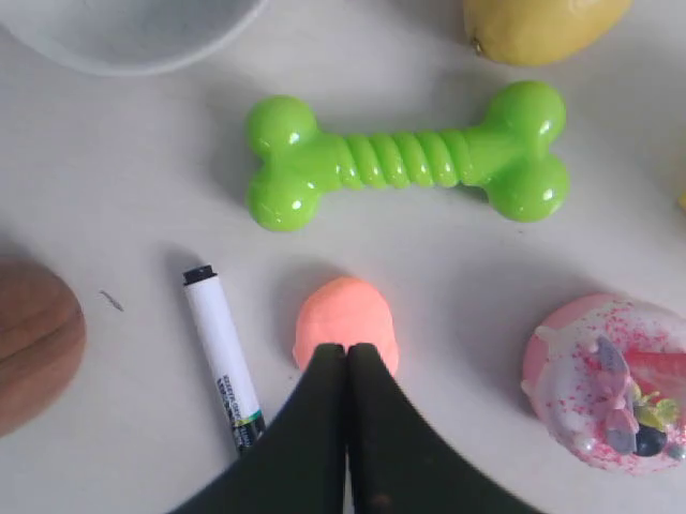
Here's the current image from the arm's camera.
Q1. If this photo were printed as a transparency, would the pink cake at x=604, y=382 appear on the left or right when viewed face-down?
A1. left

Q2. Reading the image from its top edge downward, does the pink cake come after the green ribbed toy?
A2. yes

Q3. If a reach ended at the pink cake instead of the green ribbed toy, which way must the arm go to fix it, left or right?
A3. left

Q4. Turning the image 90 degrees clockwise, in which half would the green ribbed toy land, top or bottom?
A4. bottom

